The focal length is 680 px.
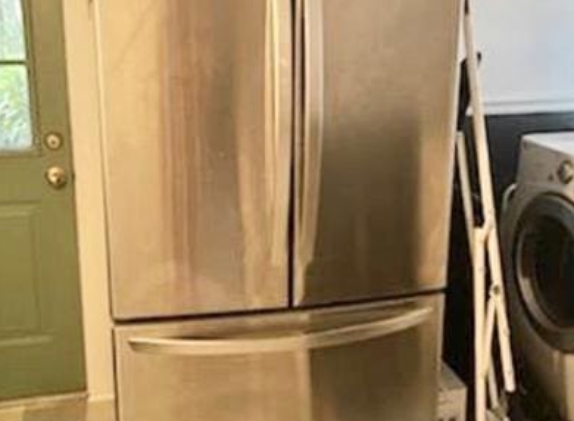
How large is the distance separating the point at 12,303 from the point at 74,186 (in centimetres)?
49

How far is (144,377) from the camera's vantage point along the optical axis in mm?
1705

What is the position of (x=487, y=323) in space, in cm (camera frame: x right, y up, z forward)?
(60, -33, 207)

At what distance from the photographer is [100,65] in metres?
1.50

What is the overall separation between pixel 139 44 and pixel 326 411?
1.06 metres

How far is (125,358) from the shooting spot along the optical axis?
1.68 metres

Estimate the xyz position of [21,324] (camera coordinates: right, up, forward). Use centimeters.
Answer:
(-96, -41, 248)

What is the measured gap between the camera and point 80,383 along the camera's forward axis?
2.60m

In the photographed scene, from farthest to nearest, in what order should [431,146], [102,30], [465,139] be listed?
[465,139]
[431,146]
[102,30]

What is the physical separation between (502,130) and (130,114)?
1700 mm

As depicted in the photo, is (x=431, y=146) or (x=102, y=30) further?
(x=431, y=146)

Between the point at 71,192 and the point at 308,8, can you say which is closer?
the point at 308,8

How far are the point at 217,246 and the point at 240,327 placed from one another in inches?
8.9

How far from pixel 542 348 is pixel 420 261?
945 mm

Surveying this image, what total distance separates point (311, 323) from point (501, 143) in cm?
135

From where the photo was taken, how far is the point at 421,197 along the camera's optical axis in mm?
1776

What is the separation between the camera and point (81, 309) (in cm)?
251

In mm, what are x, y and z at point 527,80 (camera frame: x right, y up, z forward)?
(955, 518, 2711)

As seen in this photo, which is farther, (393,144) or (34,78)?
(34,78)

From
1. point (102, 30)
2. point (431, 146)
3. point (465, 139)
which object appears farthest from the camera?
point (465, 139)

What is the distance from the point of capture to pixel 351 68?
162cm

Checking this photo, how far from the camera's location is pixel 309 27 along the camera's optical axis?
5.05 feet

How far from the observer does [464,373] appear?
2406 mm
